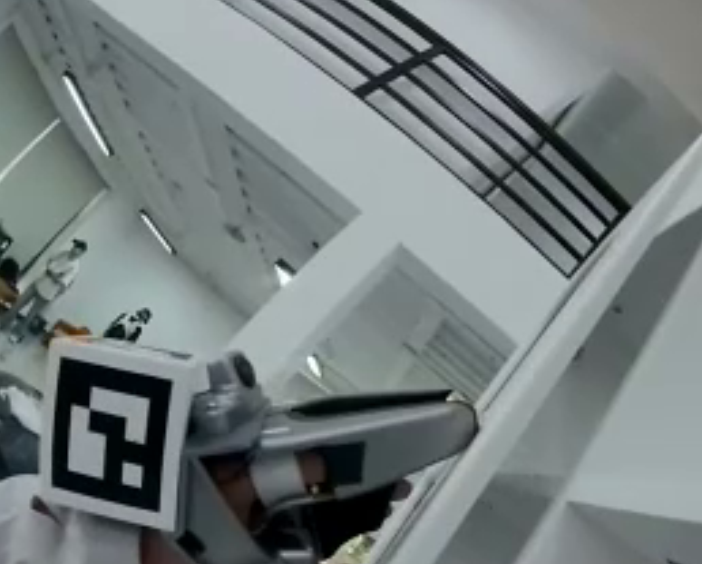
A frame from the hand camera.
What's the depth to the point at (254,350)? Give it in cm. 160.0
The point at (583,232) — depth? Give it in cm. 204.6
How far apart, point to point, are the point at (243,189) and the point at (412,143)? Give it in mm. 1816
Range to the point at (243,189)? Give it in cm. 345.4
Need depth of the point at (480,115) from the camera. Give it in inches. 93.0
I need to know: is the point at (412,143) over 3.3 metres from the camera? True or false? false
